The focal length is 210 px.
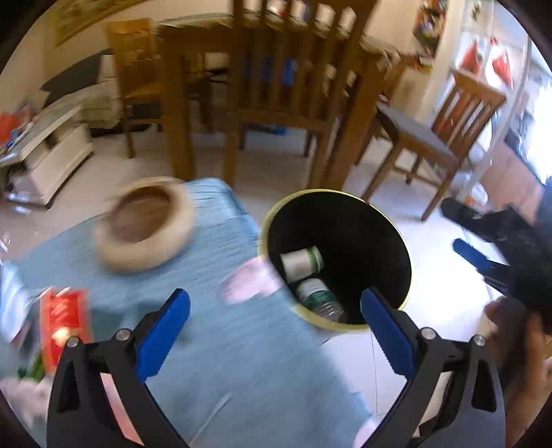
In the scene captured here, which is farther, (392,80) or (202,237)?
(392,80)

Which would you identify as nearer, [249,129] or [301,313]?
[301,313]

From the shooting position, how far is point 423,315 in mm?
681

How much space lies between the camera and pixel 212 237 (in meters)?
0.240

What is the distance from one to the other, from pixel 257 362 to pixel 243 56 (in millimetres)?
744

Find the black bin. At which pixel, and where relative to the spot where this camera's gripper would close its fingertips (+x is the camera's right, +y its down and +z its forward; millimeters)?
[362,241], offset (173, -9, 272)

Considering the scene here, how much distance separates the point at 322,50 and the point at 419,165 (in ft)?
3.468

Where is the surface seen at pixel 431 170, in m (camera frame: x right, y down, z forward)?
(1.339, -0.504, 1.427)

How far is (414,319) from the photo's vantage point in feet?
2.197

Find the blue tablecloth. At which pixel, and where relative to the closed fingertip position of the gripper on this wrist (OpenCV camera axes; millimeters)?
[221, 344], offset (-50, 70, 37)

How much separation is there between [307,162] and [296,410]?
1217 mm

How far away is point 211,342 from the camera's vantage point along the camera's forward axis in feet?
0.546

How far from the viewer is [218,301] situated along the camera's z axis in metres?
0.194

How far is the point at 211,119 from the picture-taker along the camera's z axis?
4.223ft

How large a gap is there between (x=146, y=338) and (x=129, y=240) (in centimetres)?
18.4

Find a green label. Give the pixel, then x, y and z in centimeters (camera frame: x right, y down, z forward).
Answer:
(315,296), at (7.2, 12.7, 37.7)

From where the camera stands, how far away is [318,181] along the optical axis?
2.870 ft

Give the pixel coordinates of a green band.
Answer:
(315, 258)

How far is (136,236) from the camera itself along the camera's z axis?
0.208 meters

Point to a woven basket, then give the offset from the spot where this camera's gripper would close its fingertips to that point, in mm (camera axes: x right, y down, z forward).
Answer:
[145, 222], offset (-162, -42, 95)

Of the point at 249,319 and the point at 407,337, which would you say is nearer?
the point at 407,337

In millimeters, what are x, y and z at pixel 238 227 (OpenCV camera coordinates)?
(-47, -1, 255)

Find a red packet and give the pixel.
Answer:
[63, 322]
